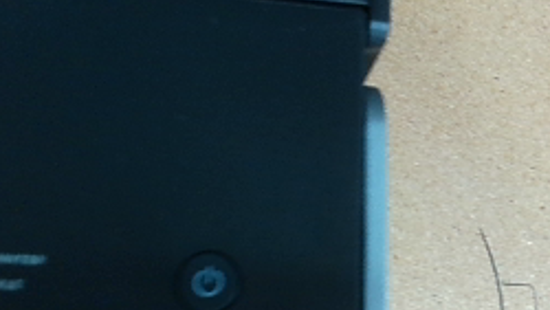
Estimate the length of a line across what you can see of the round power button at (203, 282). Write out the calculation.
Real span ~ 1.1 cm
Edges: (179, 282), (238, 282)
Span in the image = 238 - 179 = 59 px
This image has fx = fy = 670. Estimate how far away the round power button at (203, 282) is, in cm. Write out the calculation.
Depth = focal length * real span / span in the image = 670 * 1.1 / 59 = 12.5 cm
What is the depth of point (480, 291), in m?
0.458
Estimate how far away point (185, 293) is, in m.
0.128
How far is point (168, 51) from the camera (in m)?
0.143
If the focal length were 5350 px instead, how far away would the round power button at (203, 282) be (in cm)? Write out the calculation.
Depth = focal length * real span / span in the image = 5350 * 1.1 / 59 = 99.7 cm
